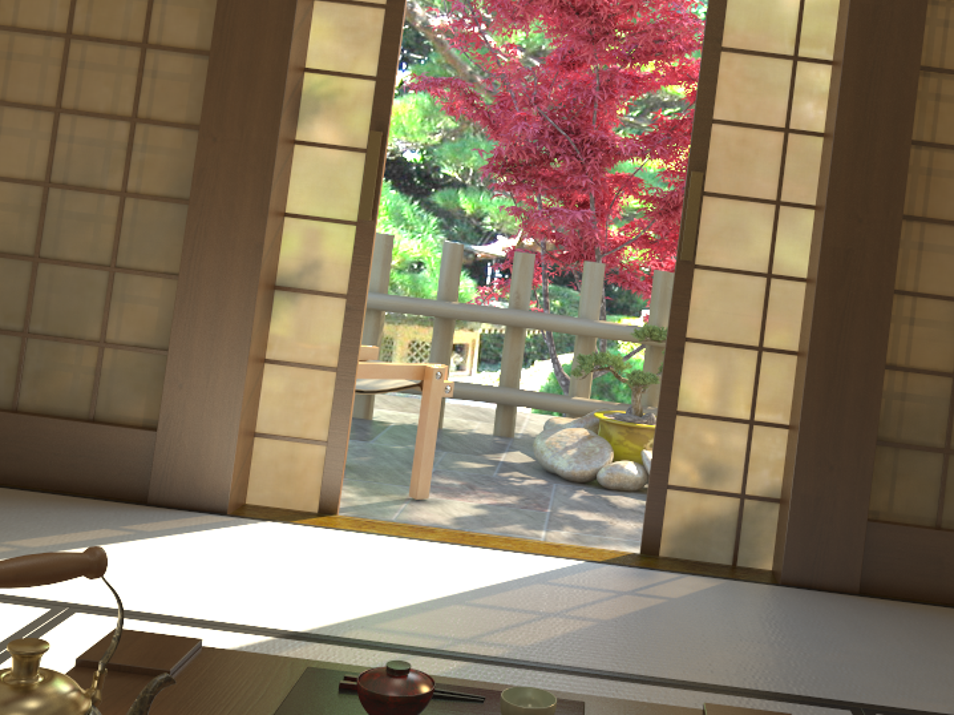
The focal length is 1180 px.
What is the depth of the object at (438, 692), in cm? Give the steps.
Edges: (339, 685), (484, 696)
Physical span ≈ 20.3 cm
Span in the image = √((484 − 339)² + (696 − 685)²) = 145 px
Depth = focal length × physical span / span in the image = 1180 × 20.3 / 145 = 165.2 cm
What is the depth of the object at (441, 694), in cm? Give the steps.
Edges: (338, 686), (485, 697)
Physical span ≈ 20.3 cm
Span in the image = √((485 − 338)² + (697 − 686)²) = 147 px
Depth = focal length × physical span / span in the image = 1180 × 20.3 / 147 = 163.0 cm
